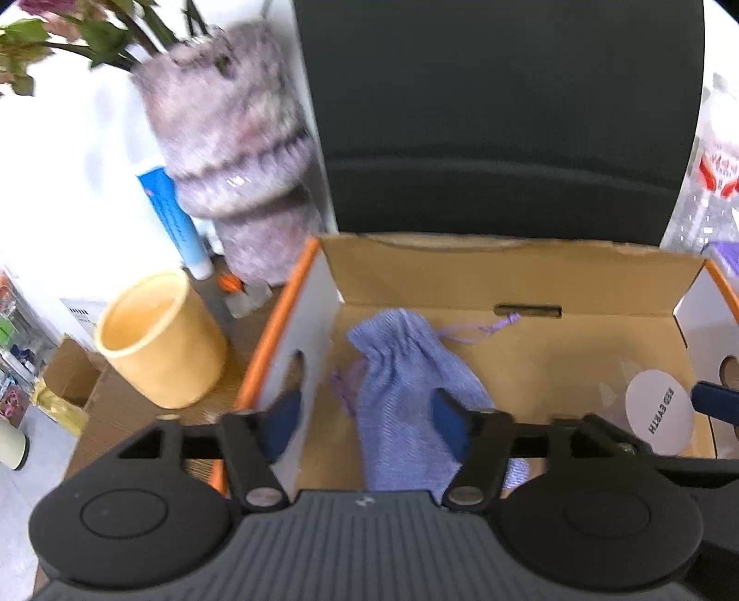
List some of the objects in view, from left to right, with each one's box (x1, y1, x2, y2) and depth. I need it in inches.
yellow cup: [95, 270, 227, 409], 8.0 in
pink stone vase: [133, 21, 321, 284], 7.8 in
blue and white tube: [136, 161, 214, 280], 11.2 in
cardboard box: [236, 235, 739, 494], 9.2 in
black monitor: [296, 0, 704, 244], 6.0 in
blue drawstring pouch: [347, 309, 528, 502], 8.6 in

